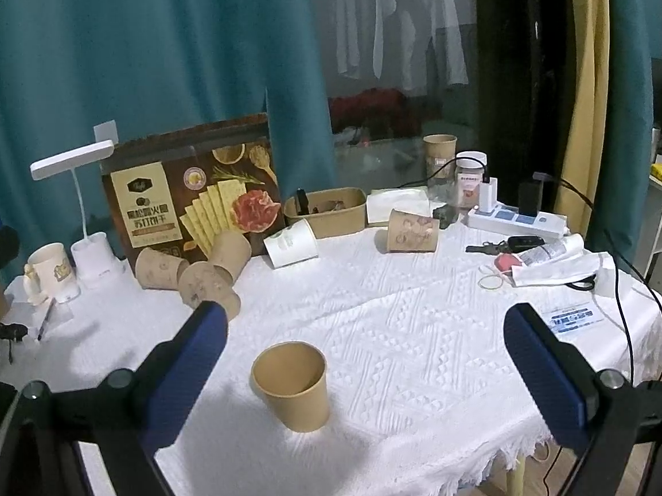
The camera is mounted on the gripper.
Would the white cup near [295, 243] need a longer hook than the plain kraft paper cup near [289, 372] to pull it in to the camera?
yes
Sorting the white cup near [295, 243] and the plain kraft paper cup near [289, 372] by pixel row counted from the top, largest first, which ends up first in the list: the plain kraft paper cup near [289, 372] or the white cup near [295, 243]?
the plain kraft paper cup
